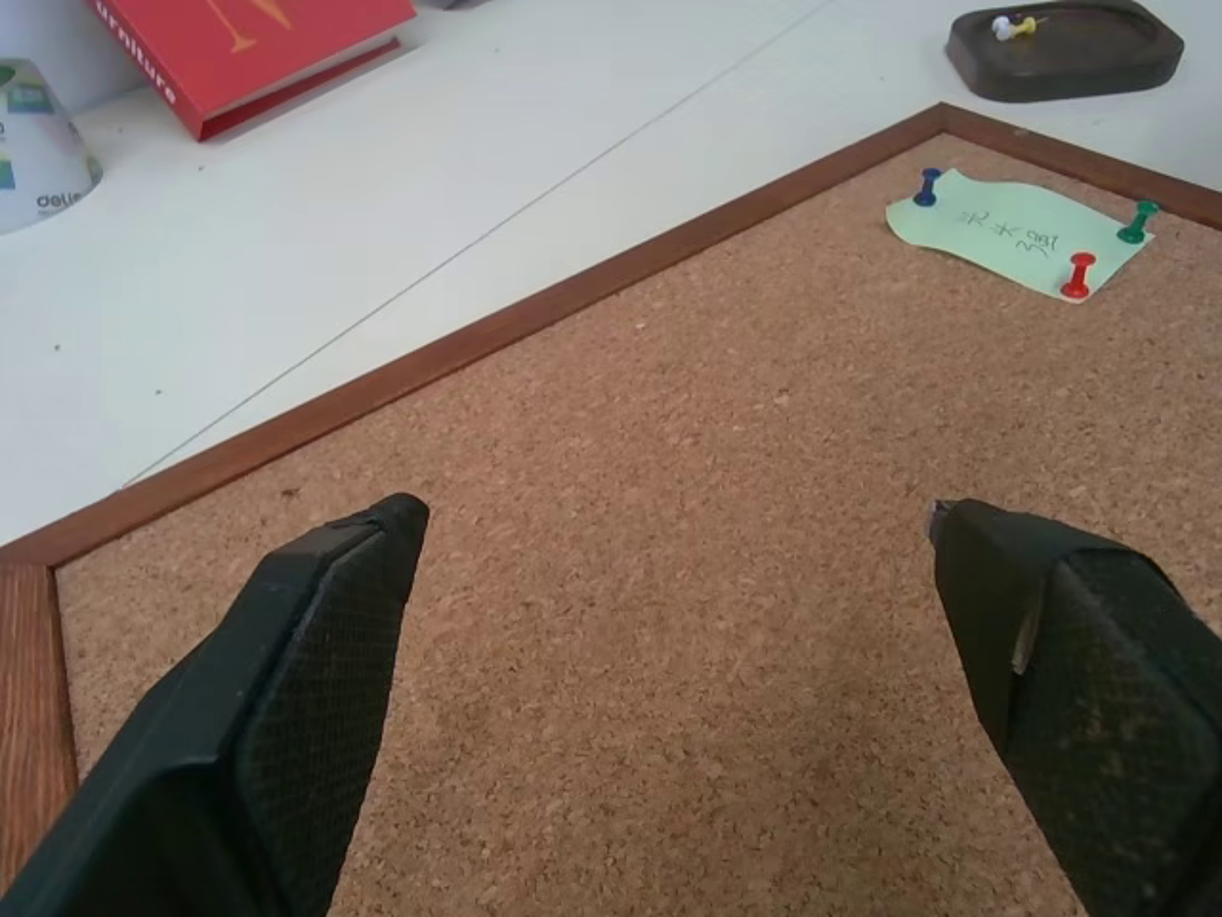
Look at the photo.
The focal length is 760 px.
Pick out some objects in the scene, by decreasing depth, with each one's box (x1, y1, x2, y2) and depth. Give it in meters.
- red book: [88, 0, 414, 139], 0.428 m
- white tape roll: [0, 59, 101, 233], 0.395 m
- dark wooden tray: [947, 0, 1184, 101], 0.351 m
- push pin: [913, 168, 941, 206], 0.273 m
- green paper note: [886, 170, 1153, 302], 0.250 m
- push pin: [1117, 201, 1159, 245], 0.241 m
- push pin: [1062, 252, 1096, 300], 0.229 m
- cork board: [57, 136, 1222, 915], 0.168 m

